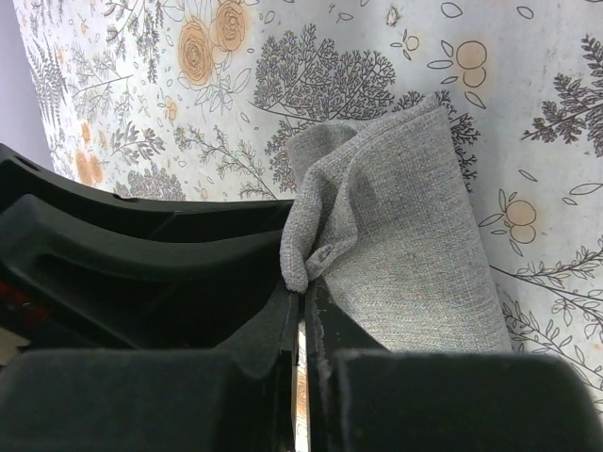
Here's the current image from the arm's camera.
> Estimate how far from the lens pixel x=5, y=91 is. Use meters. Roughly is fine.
Around 0.54 m.
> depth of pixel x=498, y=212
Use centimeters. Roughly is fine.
The depth is 15 cm.
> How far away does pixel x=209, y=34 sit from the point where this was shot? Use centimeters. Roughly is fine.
Close to 24 cm.
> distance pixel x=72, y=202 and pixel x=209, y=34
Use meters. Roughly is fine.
Straight line: 0.16 m.
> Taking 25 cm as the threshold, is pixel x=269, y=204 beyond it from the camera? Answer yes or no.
no
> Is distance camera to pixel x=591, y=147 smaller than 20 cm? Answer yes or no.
yes
